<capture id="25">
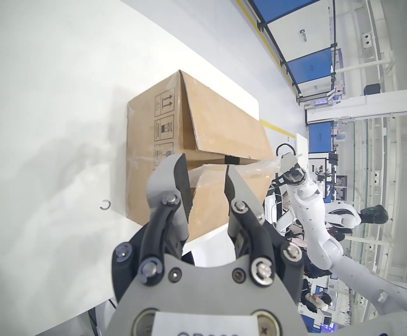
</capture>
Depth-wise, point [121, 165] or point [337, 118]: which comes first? point [121, 165]
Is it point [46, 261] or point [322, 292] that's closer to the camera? point [46, 261]
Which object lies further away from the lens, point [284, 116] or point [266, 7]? point [284, 116]
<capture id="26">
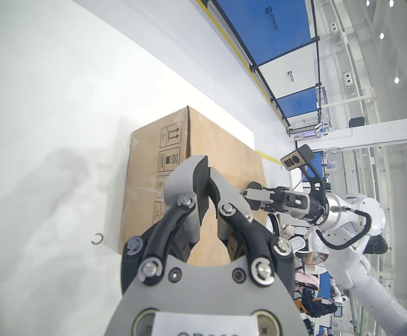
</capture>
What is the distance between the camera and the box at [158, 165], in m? 0.23 m
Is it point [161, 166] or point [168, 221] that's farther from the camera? point [161, 166]
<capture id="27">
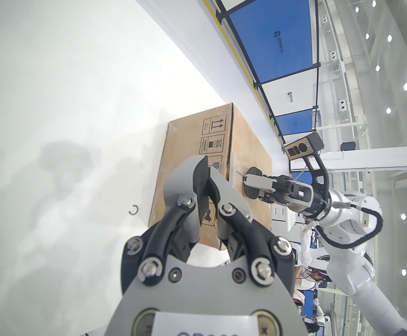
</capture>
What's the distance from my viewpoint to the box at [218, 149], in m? 0.25 m
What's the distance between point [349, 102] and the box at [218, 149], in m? 6.32 m
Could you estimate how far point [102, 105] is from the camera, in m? 0.24 m
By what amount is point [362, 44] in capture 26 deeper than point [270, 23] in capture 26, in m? 1.63 m
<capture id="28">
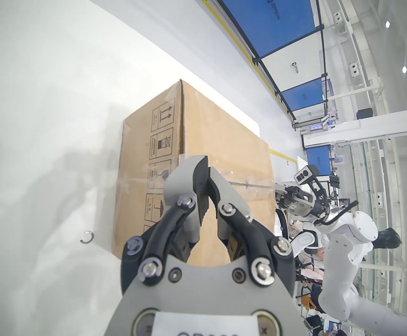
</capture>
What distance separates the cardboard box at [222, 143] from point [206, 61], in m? 1.81 m
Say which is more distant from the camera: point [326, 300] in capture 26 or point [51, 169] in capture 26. point [326, 300] in capture 26
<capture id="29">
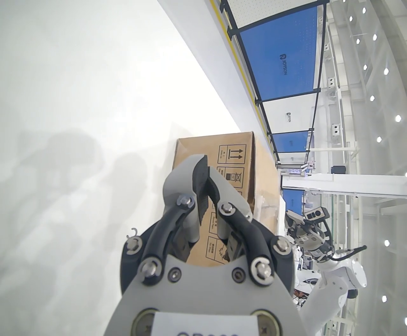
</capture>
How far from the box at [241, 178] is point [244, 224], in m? 0.15 m
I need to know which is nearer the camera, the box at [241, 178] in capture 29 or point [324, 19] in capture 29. the box at [241, 178] in capture 29
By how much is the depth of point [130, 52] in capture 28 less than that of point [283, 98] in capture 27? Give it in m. 3.13 m
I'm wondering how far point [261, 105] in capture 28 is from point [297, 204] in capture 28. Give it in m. 2.91 m
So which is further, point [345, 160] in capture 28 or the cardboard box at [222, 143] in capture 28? point [345, 160] in capture 28
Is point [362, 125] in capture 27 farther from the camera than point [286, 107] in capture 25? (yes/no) yes
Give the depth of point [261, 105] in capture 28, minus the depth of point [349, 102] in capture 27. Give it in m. -1.51 m
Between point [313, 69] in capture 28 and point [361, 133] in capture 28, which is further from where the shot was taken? point [361, 133] in capture 28
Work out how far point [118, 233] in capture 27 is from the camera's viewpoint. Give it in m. 0.25 m
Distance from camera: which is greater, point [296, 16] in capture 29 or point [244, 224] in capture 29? point [296, 16] in capture 29
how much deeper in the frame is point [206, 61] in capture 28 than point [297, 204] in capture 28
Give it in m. 1.25 m
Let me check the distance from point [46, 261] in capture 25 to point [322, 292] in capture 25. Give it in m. 6.30 m
